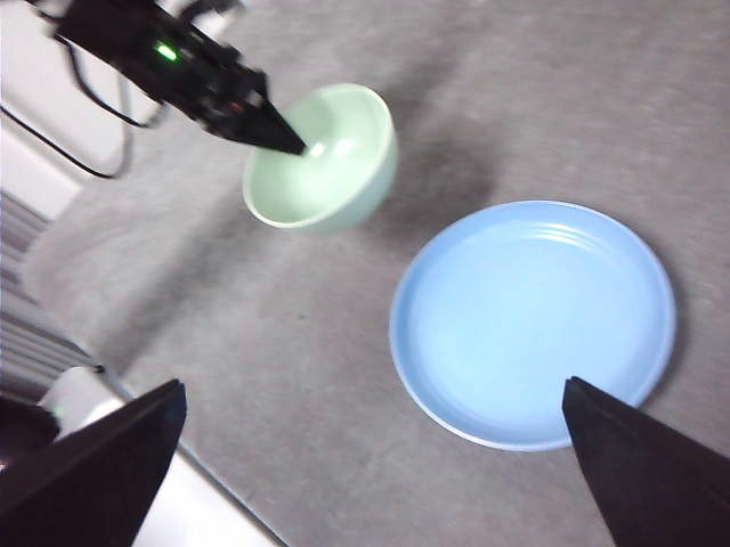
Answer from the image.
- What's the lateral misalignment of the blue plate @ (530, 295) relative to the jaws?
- 4.8 inches right.
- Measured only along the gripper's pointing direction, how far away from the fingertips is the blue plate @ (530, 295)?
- About 10.4 inches.
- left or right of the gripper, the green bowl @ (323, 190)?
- Left.
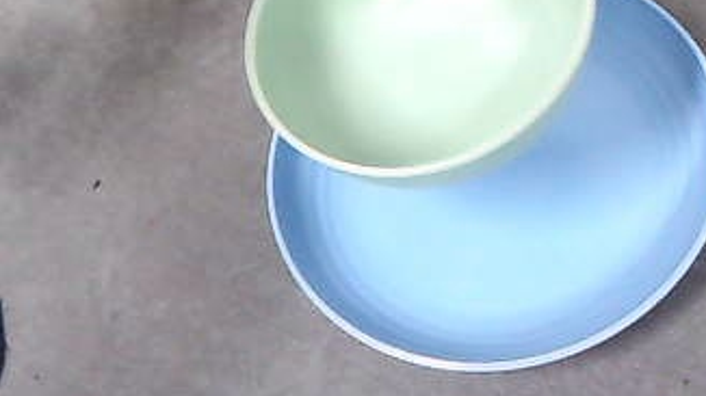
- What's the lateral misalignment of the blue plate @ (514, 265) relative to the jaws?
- 2.5 inches right.
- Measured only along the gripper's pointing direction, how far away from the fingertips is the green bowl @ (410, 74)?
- About 11.1 inches.
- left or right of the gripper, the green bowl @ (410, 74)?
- Right.
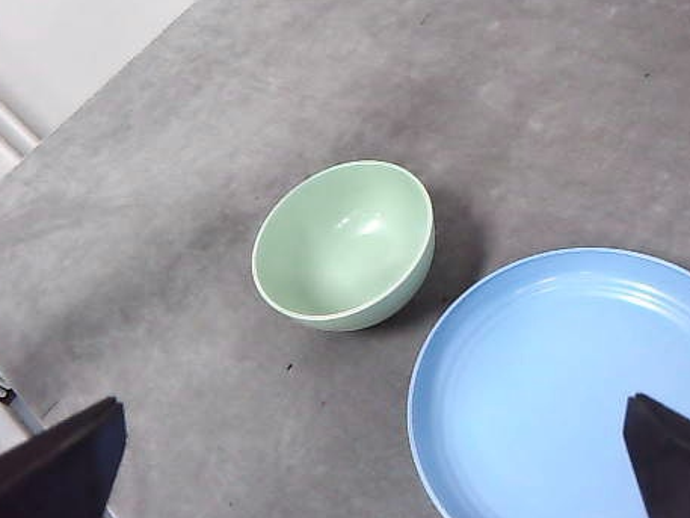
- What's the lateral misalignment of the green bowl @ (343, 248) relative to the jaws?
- 1.0 inches left.
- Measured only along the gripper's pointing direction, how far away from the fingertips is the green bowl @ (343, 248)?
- About 15.4 inches.
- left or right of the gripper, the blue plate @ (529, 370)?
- Right.
